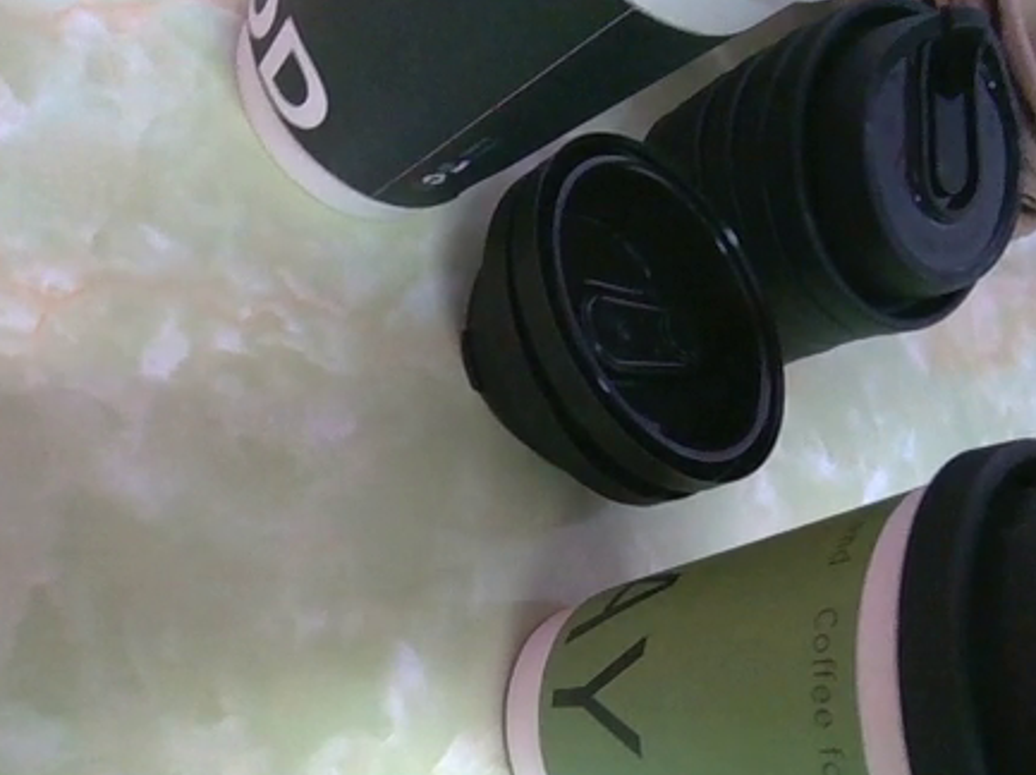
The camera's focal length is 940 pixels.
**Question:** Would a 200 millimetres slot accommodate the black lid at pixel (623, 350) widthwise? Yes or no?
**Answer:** yes

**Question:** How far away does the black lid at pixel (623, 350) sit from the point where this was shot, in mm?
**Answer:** 235 millimetres

